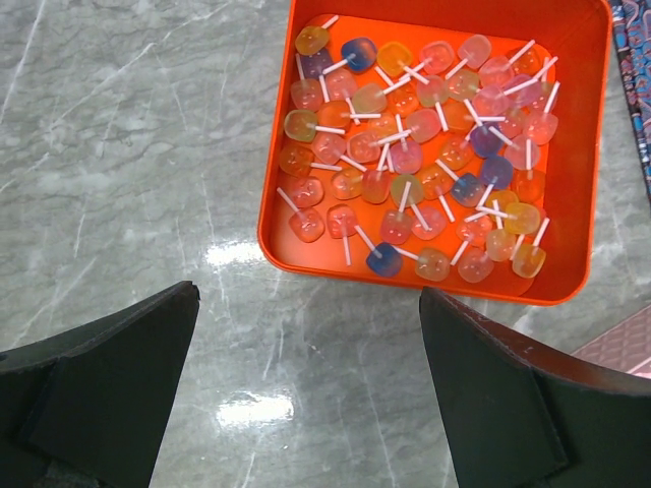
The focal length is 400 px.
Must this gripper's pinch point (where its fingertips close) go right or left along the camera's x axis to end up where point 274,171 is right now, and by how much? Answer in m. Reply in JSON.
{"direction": "left", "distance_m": 0.024}

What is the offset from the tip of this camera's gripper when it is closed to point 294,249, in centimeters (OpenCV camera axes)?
(-1.4, -1.6, 12.1)

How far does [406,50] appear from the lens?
270 millimetres

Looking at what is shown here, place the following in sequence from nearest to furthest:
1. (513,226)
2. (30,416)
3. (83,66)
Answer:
(30,416), (513,226), (83,66)

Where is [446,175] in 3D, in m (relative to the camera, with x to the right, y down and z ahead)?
(0.082, -0.048, 0.267)

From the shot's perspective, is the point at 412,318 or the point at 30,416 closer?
the point at 30,416

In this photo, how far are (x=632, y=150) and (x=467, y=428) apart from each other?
27.9 cm

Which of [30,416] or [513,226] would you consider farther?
[513,226]

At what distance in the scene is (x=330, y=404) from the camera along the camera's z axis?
266mm

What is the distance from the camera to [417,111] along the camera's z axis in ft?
0.885

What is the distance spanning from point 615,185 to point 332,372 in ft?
0.780

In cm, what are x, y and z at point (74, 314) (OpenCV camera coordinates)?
(-17.0, 4.6, 26.8)

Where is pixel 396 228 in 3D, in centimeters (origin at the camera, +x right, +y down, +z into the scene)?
(4.7, -1.2, 26.2)

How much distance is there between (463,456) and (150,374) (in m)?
0.087

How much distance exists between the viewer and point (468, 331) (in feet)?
0.331

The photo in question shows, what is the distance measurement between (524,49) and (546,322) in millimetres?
187

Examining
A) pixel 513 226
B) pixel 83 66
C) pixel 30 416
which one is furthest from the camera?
pixel 83 66

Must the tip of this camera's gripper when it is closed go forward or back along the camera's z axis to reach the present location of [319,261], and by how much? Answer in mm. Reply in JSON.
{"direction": "forward", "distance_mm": 120}

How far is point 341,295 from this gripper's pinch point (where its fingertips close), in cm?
12.4

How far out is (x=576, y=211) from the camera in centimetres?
23.3

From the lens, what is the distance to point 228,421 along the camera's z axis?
0.265 metres

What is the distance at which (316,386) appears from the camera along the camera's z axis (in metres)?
0.267

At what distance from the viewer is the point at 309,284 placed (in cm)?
27.1

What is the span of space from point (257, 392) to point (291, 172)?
15.0 cm

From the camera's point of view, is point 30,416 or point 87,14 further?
point 87,14

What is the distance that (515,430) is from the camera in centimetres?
7.6

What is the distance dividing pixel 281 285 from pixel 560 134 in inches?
8.30
